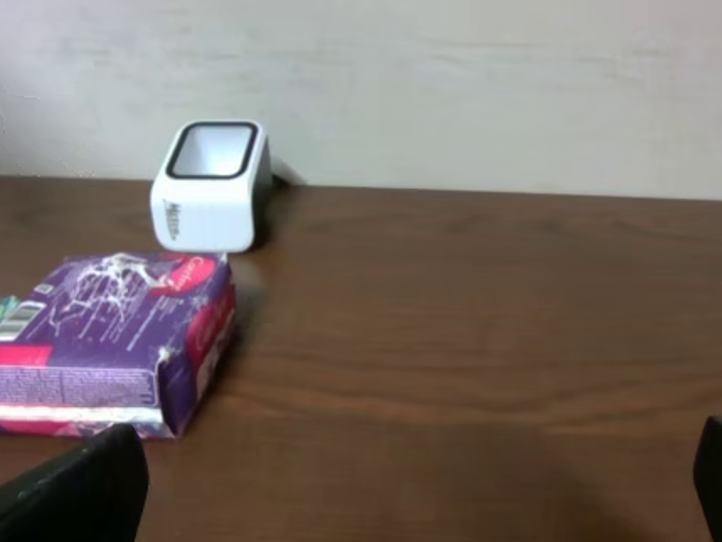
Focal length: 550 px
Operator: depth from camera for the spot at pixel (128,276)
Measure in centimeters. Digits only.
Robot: 35.2
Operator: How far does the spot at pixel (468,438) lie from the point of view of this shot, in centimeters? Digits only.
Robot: 30.3
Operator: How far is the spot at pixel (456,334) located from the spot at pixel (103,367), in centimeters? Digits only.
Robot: 22.1
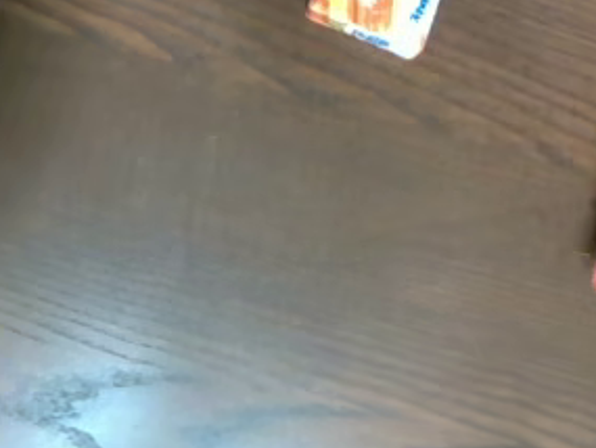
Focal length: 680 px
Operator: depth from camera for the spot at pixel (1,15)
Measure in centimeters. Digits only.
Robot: 40.9
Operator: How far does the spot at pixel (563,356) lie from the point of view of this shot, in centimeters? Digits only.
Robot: 45.0
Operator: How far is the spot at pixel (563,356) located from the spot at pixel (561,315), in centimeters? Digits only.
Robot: 2.7
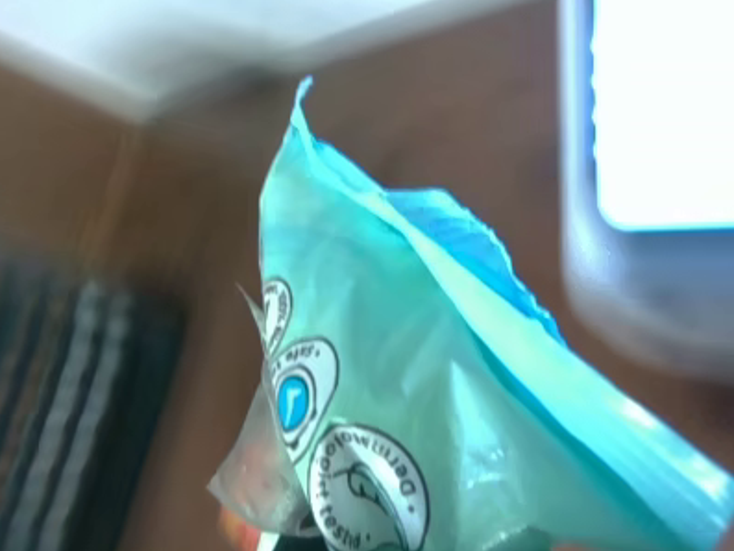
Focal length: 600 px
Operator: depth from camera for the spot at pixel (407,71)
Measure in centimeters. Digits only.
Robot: 36.1
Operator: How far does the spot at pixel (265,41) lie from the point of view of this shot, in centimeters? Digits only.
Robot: 51.7
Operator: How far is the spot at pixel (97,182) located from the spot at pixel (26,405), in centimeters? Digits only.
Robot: 43.4
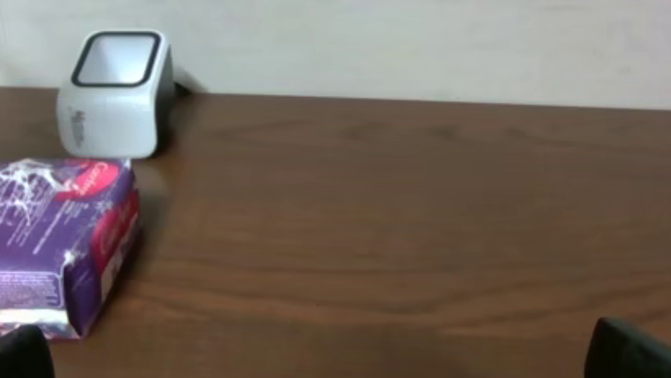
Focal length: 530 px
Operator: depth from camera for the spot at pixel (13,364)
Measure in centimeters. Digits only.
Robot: 8.1
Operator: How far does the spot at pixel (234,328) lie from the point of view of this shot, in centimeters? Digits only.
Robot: 31.4
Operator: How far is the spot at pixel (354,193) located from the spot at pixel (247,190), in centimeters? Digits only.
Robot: 8.9
